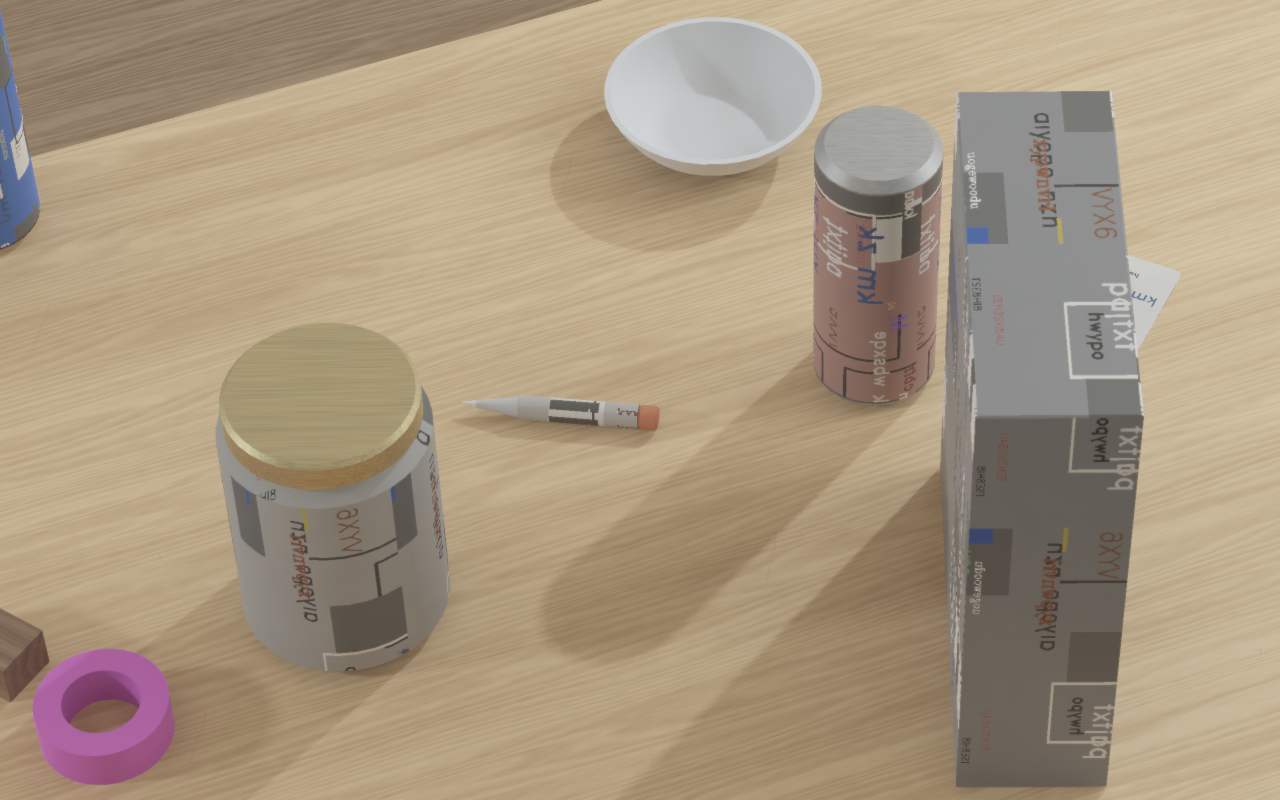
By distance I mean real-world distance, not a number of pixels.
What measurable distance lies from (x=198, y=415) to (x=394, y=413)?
0.655 feet

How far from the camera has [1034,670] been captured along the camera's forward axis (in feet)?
4.663

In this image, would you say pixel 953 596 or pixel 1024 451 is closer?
pixel 1024 451

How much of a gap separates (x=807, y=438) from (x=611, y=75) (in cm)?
22.1

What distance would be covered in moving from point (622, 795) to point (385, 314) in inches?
11.35

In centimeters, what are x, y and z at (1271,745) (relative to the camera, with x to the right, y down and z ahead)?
(25.1, 13.7, 148.6)

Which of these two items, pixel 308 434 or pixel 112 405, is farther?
pixel 112 405

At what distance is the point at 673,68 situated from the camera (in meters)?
1.749

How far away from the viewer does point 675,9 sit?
179.7 centimetres

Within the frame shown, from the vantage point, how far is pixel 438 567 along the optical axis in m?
1.516

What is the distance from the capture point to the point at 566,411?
1.608 meters

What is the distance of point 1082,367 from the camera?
1.333 m

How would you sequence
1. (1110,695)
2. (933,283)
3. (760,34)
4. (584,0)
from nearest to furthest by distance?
(1110,695), (933,283), (760,34), (584,0)

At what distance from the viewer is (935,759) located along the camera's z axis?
1487 mm

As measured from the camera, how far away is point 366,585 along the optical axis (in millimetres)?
1483

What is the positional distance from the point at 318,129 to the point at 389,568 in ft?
1.088

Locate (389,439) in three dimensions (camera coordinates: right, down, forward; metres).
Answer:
(-0.097, 0.015, 1.442)

